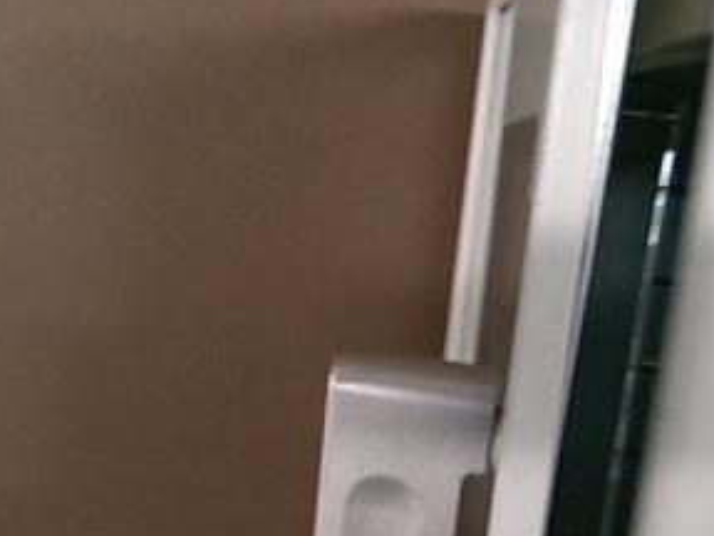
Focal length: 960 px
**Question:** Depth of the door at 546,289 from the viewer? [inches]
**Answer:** 5.2

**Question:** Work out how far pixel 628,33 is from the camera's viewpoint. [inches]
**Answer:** 5.0

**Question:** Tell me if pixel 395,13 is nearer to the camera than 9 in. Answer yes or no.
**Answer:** no

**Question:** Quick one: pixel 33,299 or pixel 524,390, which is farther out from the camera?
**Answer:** pixel 33,299

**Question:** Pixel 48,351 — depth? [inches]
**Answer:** 12.3

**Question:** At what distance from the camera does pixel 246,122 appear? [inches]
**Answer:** 12.2

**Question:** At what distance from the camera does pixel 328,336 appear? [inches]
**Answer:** 12.5

